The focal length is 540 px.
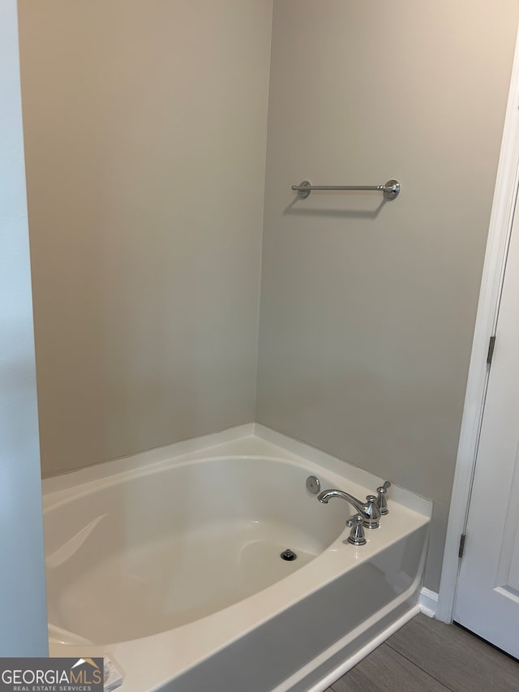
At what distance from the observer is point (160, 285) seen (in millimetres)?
2141

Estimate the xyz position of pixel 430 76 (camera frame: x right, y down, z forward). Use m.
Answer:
(0.57, -0.89, 1.79)

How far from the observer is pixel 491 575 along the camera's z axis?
1.86 meters

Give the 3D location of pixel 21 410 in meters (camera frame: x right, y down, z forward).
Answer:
(-0.37, 0.10, 0.83)

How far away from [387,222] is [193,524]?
4.85ft

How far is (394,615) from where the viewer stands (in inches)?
76.2

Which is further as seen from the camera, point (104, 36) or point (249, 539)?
point (249, 539)

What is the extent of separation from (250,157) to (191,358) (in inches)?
35.8

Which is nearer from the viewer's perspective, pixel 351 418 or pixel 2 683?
pixel 2 683

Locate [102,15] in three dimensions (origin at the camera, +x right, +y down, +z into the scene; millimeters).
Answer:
(-521, -1098, 1794)

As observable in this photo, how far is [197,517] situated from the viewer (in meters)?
2.35

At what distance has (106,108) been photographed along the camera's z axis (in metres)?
1.87

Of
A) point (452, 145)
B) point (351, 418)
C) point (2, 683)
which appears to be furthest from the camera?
point (351, 418)

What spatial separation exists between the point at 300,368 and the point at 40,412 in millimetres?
1079

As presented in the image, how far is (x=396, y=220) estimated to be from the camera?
195 centimetres

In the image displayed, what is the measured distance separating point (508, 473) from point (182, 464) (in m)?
1.27

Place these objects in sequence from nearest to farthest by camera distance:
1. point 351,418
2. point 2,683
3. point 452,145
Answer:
point 2,683, point 452,145, point 351,418

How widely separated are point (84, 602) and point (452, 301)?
164cm

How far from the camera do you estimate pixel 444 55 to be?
1.74 meters

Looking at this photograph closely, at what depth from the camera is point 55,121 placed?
5.81 ft

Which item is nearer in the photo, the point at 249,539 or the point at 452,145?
the point at 452,145

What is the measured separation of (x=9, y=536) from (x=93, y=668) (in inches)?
23.1

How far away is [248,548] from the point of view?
7.50ft
